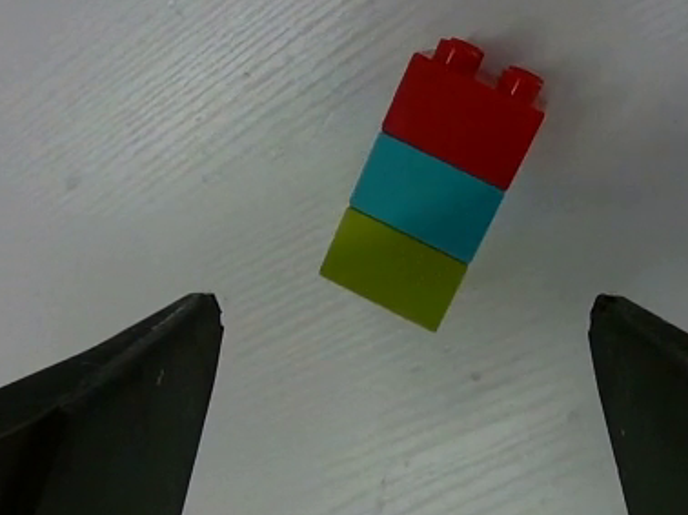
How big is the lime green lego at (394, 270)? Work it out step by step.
Actual span ≈ 3.1 cm
Edges: (333, 240), (452, 299)
Span in pixels = √((452 - 333)² + (299 - 240)²) = 133 px
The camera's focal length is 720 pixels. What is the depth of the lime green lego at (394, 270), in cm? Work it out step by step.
Depth = focal length × actual span / span in pixels = 720 × 3.1 / 133 = 16.8 cm
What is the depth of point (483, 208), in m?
0.159
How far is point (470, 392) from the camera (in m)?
0.205
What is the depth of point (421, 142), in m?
0.158
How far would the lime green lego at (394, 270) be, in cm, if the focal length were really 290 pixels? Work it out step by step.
Depth = focal length × actual span / span in pixels = 290 × 3.1 / 133 = 6.8 cm
